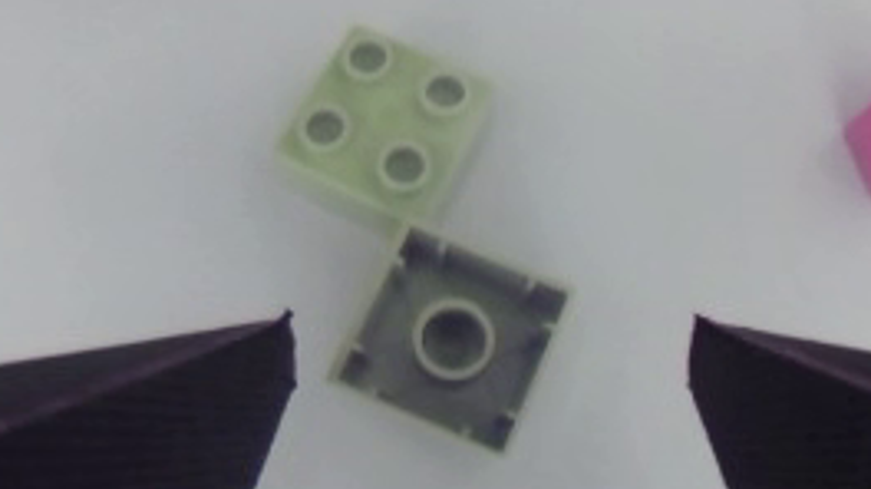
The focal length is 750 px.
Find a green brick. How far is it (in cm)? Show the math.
Location: (381, 137)
Edge pixels: (343, 210), (421, 54)
Size in pixels = √((421 − 343)² + (210 − 54)²) = 174 px
Actual size ≈ 3.3 cm
Depth = focal length × actual size / size in pixels = 750 × 3.3 / 174 = 14.2 cm
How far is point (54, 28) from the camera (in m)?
0.160
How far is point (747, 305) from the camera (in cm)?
14.9
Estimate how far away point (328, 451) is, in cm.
13.0
